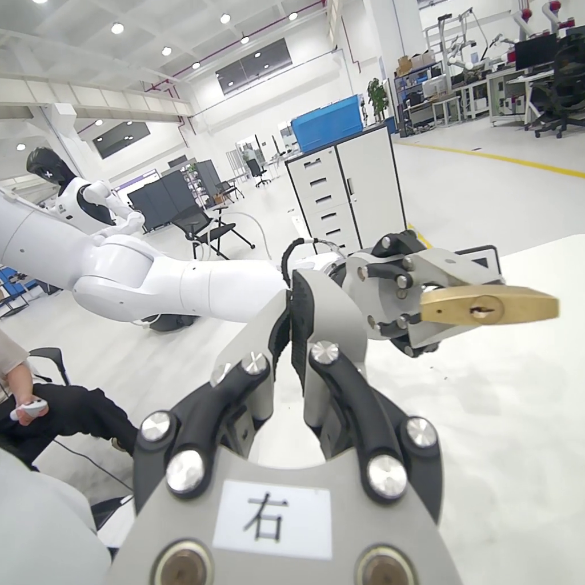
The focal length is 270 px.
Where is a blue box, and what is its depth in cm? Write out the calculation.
Location: (333, 122)
Edge pixels: (296, 137), (359, 112)
Apparent span = sqrt((359 - 296)^2 + (137 - 112)^2) = 68 px
Physical span ≈ 39.8 cm
Distance from the camera = focal length * physical span / apparent span = 270 * 39.8 / 68 = 158.0 cm
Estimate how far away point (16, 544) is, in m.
0.22
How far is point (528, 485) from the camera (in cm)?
22.0
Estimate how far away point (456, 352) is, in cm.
36.7
